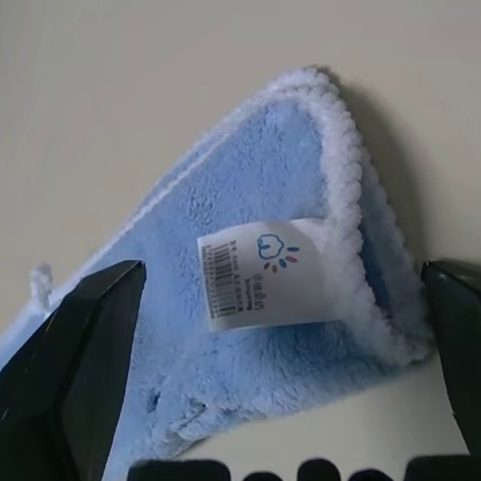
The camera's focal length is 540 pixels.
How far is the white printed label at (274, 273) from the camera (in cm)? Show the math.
Real size ≈ 2.5 cm
Edges: (206, 284), (324, 266)
Size in pixels = √((324 − 206)² + (284 − 266)²) = 119 px
Depth = focal length × real size / size in pixels = 540 × 2.5 / 119 = 11.3 cm
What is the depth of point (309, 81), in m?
0.14
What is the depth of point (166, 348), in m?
0.16
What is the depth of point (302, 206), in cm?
12.6
